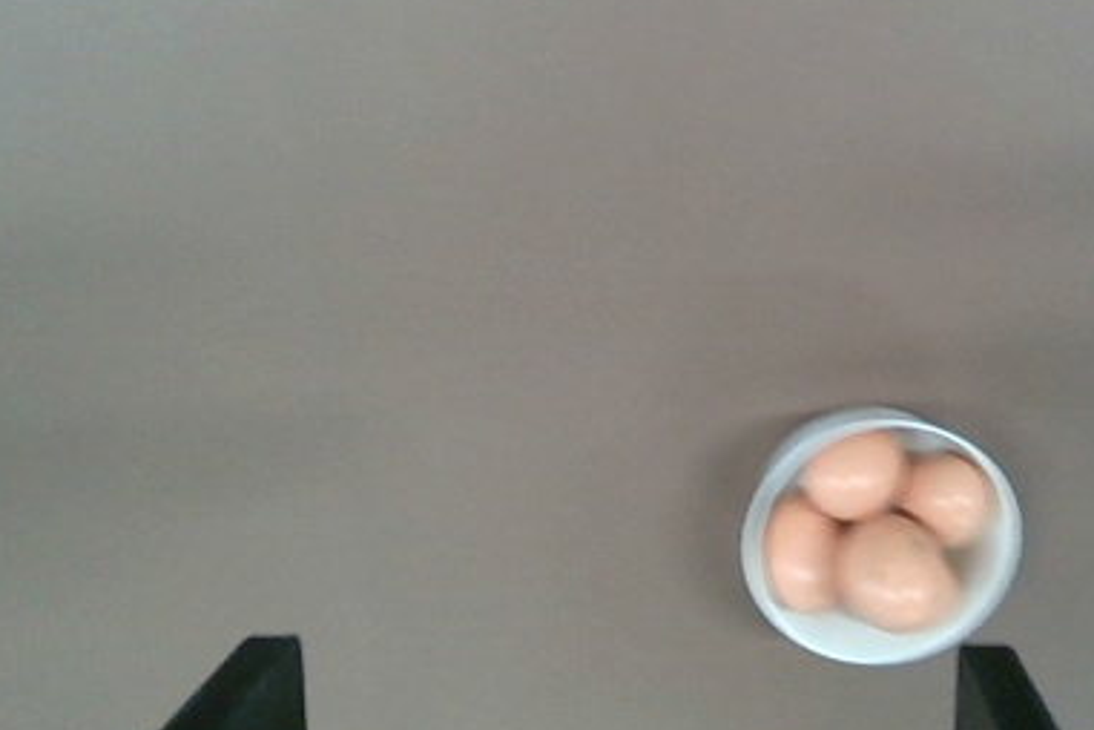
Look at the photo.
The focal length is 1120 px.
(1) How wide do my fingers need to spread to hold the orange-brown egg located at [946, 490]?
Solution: around 4.2cm
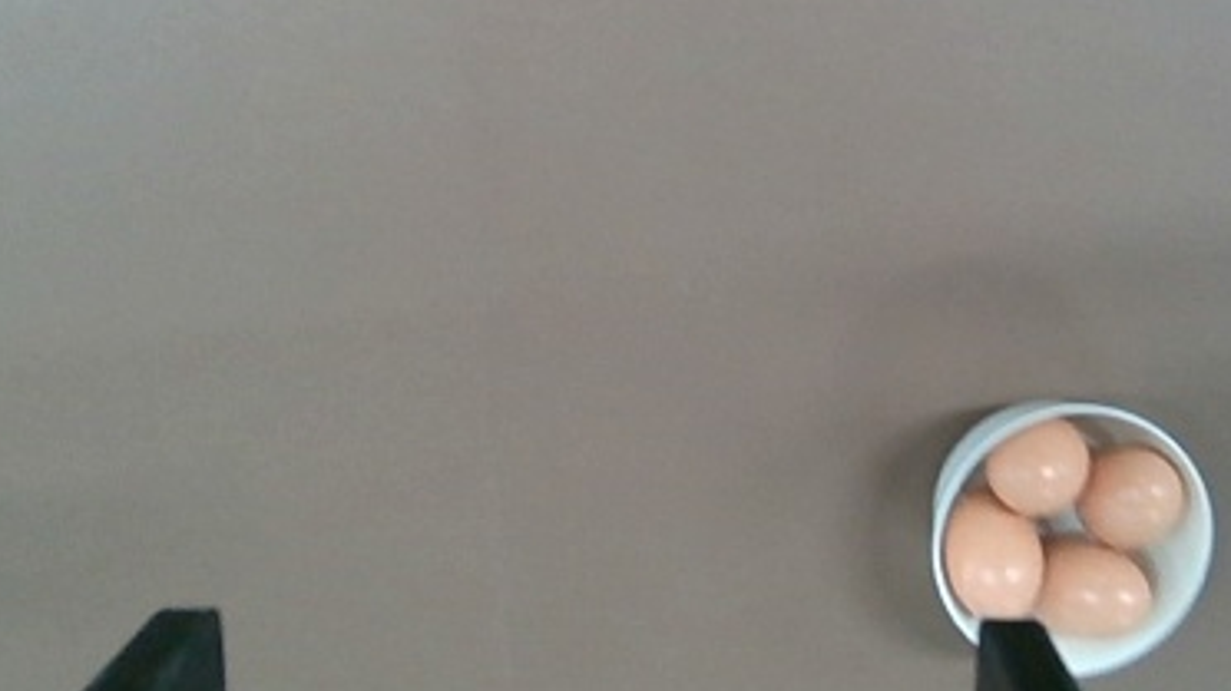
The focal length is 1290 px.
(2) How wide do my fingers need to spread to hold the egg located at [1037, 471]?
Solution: around 4.3cm
